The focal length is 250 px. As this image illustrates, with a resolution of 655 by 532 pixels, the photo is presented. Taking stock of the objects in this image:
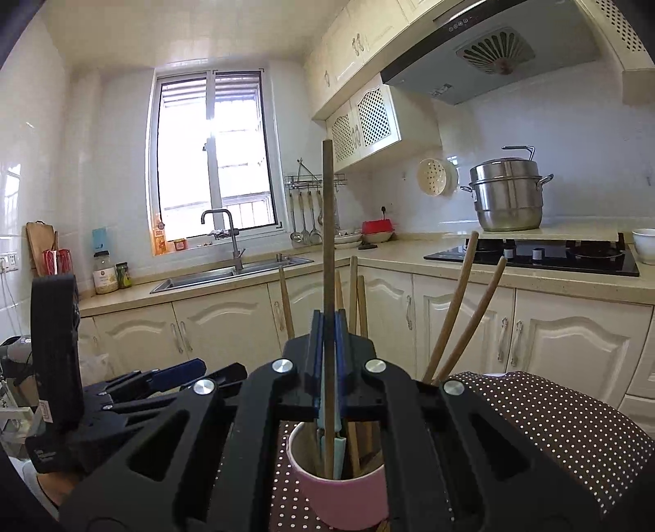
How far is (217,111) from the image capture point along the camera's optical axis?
59.35 inches

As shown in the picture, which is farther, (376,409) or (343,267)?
(343,267)

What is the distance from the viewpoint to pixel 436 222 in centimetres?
139.6

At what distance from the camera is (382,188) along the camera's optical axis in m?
1.769

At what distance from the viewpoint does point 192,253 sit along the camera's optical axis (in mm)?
1400

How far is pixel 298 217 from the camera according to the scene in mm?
1677

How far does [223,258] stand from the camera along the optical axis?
147.4 centimetres

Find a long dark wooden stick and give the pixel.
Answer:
(328, 229)

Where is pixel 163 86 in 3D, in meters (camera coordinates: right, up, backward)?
(-1.263, 1.272, -1.293)

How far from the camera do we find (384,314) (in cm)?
105.9

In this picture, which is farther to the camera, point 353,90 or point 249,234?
point 249,234

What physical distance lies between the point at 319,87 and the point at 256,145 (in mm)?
612

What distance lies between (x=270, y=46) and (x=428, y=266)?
5.933 feet

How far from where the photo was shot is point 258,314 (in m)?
1.028

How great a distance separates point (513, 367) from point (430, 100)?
137.1 cm

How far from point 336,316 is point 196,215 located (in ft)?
5.463

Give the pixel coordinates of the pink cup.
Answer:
[340,495]

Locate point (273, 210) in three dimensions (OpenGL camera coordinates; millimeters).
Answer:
(-386, 294, -1713)
